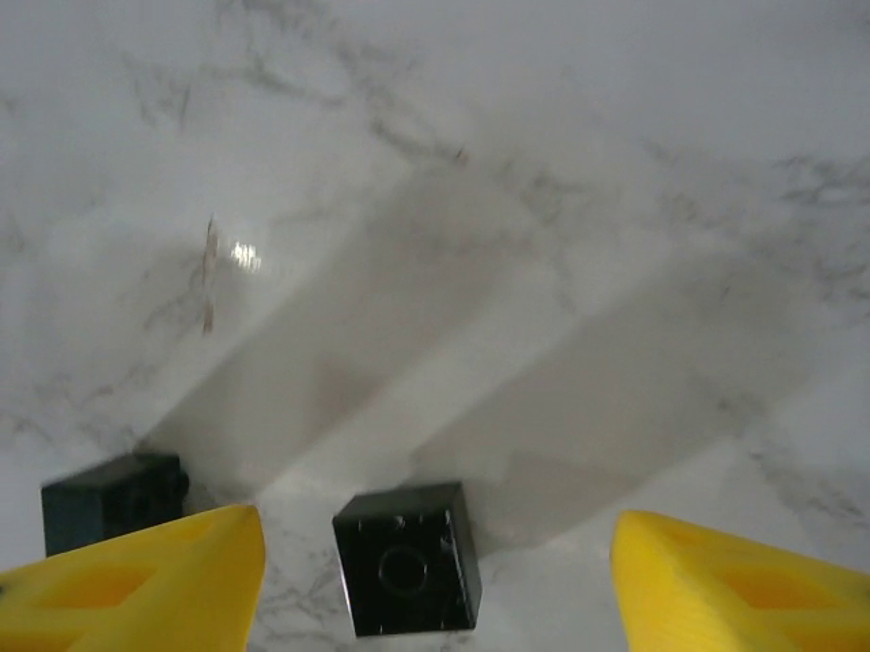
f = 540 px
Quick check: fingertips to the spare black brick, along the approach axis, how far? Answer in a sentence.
Moving straight along its axis, the tool tip reaches the level of the spare black brick after 38 mm.
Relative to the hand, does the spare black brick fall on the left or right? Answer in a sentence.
Compared with the jaws, the spare black brick is off to the left.
